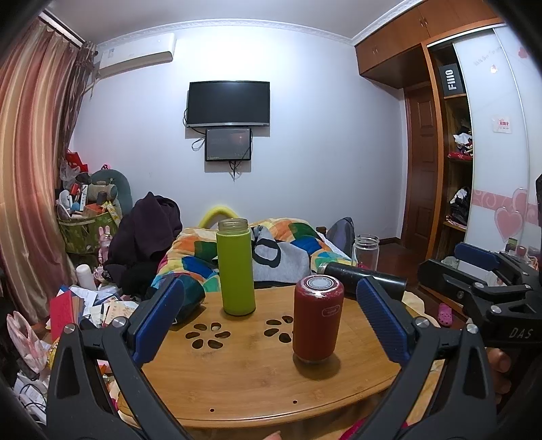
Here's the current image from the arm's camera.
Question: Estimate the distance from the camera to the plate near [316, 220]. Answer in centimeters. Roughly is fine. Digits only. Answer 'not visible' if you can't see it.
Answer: not visible

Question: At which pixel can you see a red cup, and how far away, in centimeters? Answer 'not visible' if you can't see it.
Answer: [317, 320], 21cm

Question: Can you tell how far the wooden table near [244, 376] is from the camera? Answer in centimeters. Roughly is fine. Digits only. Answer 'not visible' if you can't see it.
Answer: 22

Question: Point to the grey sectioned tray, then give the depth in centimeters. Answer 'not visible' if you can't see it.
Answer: not visible

